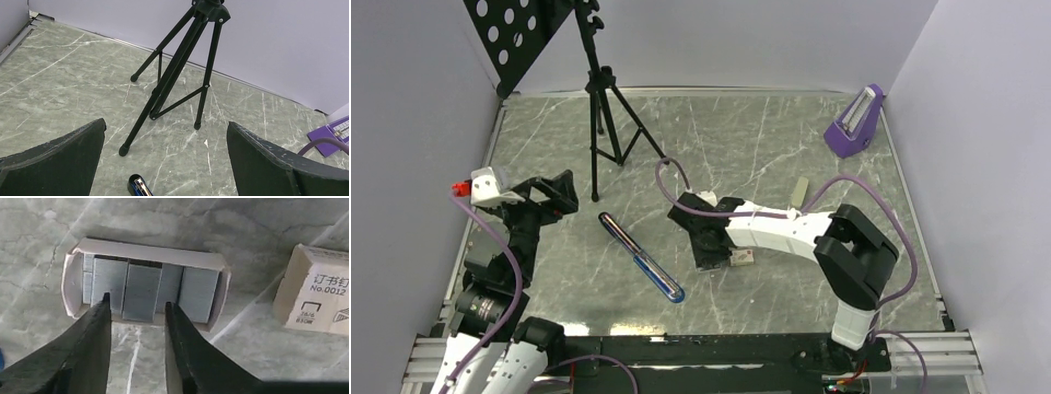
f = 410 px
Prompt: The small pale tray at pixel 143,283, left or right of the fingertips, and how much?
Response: Right: 0.3 cm.

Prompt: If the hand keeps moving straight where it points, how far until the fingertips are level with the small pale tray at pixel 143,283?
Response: 1.0 cm.

